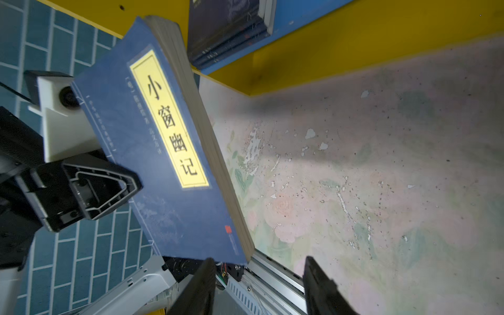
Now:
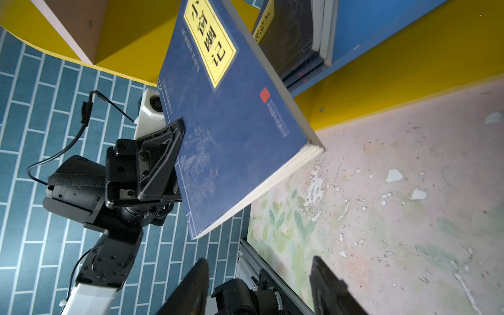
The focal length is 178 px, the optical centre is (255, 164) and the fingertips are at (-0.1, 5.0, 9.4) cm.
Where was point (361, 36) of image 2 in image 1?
[296, 13]
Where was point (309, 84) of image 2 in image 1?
[252, 48]
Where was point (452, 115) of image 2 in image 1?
[345, 90]
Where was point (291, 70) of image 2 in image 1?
[238, 31]
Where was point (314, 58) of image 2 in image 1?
[259, 24]
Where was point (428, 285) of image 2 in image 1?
[324, 204]
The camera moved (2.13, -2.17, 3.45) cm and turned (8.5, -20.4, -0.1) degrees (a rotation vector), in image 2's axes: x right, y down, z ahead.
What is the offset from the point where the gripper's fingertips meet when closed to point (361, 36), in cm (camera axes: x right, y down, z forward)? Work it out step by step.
Match in image 1: (296, 13)
Lens distortion: small
With the camera's turn undone = (296, 13) rotated by (-8.5, 20.4, 0.1) degrees = (363, 35)
Shift in x = 363 − 361 = 2 px, too small to triangulate
Depth by eye ≈ 15.4 cm
Right of the camera ≈ 9.1 cm
Down from the camera ≈ -10.4 cm
Offset = (right, down, depth) − fingertips = (9.1, -10.4, 15.4) − (-0.1, 5.0, 9.4) = (9.2, -15.4, 6.0) cm
Between the fingers? no
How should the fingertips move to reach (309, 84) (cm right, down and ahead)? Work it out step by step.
Match in image 1: (252, 48)
Lens distortion: small
With the camera's turn undone = (252, 48) rotated by (-8.5, 20.4, 0.1) degrees = (316, 77)
Shift in x = 316 − 309 = 7 px, too small to triangulate
Depth by eye ≈ 22.3 cm
Right of the camera ≈ 6.7 cm
Down from the camera ≈ -9.4 cm
Offset = (right, down, depth) − fingertips = (6.7, -9.4, 22.3) − (-0.1, 5.0, 9.4) = (6.8, -14.4, 12.9) cm
Between the fingers? no
